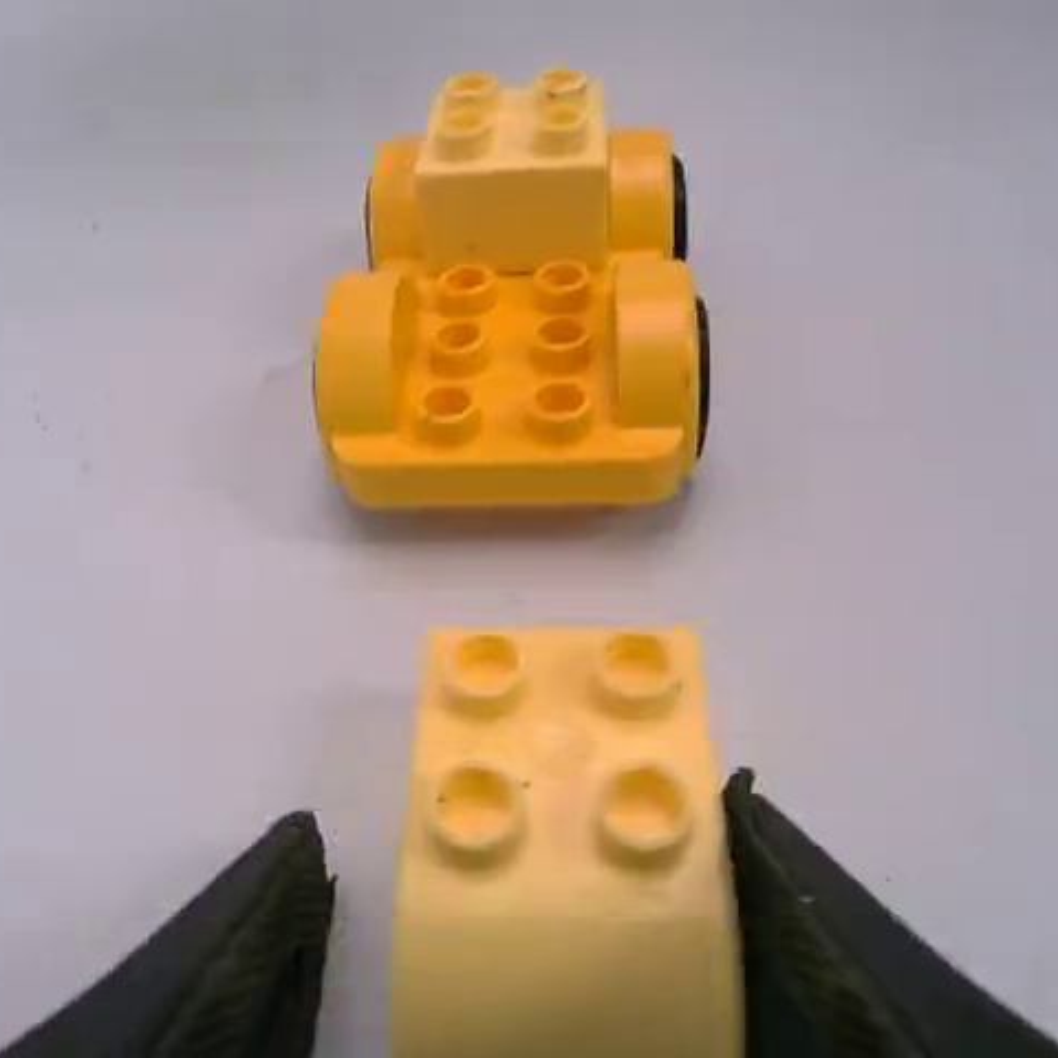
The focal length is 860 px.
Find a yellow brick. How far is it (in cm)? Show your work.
Pixel: (514, 159)
Opposite edges: (415, 175), (607, 169)
Size in pixels = sqrt((607 - 415)^2 + (175 - 169)^2) = 192 px
Real size: about 3.1 cm
Depth = focal length * real size / size in pixels = 860 * 3.1 / 192 = 13.9 cm
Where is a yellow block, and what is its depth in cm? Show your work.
Pixel: (569, 924)
Opposite edges: (404, 844), (724, 844)
Size in pixels = 724 - 404 = 320 px
Real size: about 3.0 cm
Depth = focal length * real size / size in pixels = 860 * 3.0 / 320 = 8.1 cm
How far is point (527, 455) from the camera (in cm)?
12.0
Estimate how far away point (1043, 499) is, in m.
0.136
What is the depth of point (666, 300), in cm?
12.0
